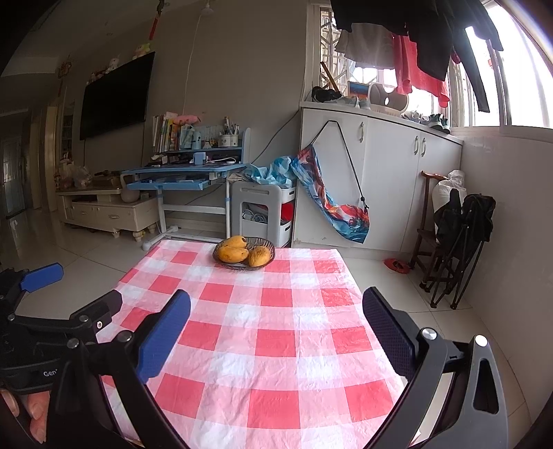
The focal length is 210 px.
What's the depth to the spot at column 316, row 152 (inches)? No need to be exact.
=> 47 in
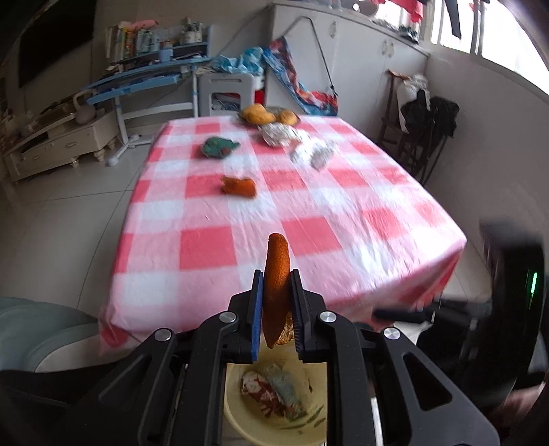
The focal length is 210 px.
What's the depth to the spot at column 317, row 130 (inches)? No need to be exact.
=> 18 in
